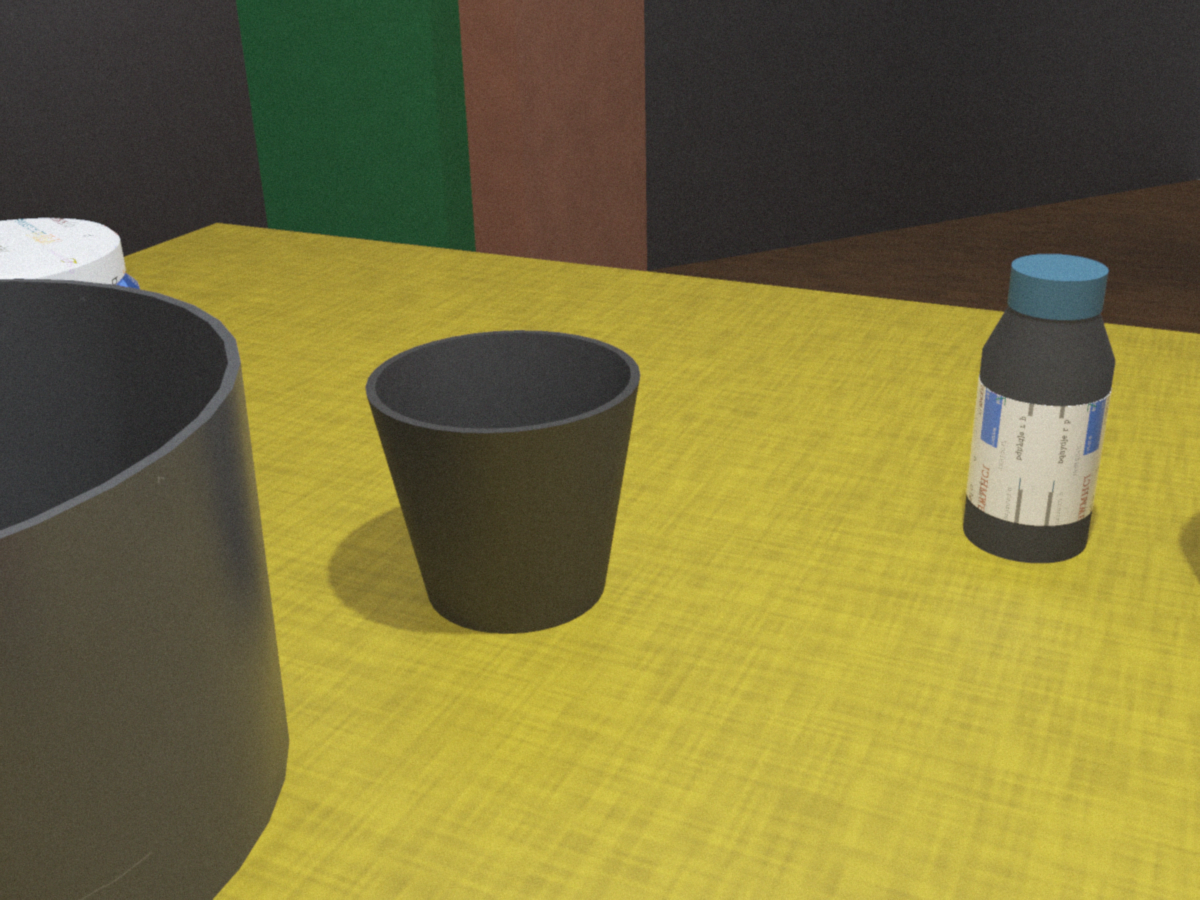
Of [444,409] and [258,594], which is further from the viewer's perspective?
[444,409]

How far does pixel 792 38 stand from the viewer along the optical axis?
10.952 feet

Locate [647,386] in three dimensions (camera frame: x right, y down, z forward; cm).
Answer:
(2.2, -3.0, 59.1)

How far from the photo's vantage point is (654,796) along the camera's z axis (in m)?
0.332

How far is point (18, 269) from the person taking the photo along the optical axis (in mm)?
408

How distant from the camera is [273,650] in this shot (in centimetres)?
33.6

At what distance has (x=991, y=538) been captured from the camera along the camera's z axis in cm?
44.0

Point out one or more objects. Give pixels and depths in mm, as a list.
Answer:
- bottle (1041, 413): 412 mm

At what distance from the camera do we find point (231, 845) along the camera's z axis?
307 mm

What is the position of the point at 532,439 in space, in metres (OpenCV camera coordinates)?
(-0.019, -0.003, 0.363)

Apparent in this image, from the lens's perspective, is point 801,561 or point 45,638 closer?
point 45,638

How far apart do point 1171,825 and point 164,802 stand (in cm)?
24.5

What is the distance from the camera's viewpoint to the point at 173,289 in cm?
74.9

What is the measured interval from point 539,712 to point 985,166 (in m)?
3.725

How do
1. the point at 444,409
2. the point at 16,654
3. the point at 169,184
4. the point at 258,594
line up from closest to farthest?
the point at 16,654 → the point at 258,594 → the point at 444,409 → the point at 169,184

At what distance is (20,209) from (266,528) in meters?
2.553

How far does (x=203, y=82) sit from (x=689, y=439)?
253.5 centimetres

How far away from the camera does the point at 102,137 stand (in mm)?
2717
